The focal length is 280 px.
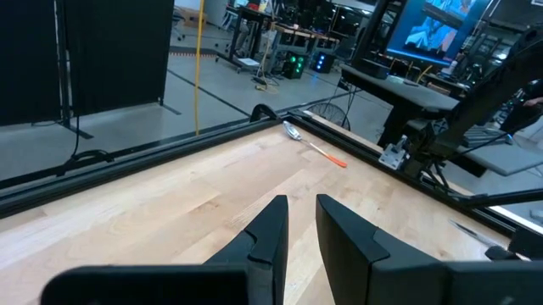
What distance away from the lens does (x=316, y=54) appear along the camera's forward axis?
576.9 cm

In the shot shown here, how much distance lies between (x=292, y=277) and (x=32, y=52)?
7.259 ft

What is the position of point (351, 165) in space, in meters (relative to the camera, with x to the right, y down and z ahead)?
(0.203, 0.026, 0.716)

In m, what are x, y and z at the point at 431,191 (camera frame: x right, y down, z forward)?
(0.402, 0.090, 0.695)

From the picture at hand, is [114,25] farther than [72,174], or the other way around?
[114,25]

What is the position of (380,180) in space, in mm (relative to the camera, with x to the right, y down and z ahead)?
(271, 62, 696)

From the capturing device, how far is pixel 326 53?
5.74m

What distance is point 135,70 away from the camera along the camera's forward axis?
248.3 cm

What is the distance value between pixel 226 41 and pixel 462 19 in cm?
496.3

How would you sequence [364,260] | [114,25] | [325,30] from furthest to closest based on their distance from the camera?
[325,30]
[114,25]
[364,260]

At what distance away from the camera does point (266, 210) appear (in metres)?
0.09

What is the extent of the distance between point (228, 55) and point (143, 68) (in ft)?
9.60

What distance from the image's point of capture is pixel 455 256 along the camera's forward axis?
0.51 m

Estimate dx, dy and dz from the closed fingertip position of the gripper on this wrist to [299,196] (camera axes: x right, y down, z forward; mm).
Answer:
(38, 60, 414)

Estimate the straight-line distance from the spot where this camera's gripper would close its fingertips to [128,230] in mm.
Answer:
314

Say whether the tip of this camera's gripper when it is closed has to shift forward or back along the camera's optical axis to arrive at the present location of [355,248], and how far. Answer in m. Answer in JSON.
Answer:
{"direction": "back", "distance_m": 0.043}

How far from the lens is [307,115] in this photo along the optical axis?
3.013 feet

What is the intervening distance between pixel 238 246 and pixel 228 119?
3.14m

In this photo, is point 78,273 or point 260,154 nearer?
point 78,273

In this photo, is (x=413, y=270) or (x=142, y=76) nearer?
(x=413, y=270)

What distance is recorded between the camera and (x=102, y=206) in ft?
1.19

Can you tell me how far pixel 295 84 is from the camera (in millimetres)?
5272

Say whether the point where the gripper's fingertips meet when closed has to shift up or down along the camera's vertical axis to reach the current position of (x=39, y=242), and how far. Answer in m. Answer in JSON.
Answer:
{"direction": "down", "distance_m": 0.076}

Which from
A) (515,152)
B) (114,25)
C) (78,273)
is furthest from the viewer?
(114,25)

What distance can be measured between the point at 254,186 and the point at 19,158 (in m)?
1.85

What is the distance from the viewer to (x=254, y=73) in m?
5.22

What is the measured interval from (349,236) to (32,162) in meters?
2.13
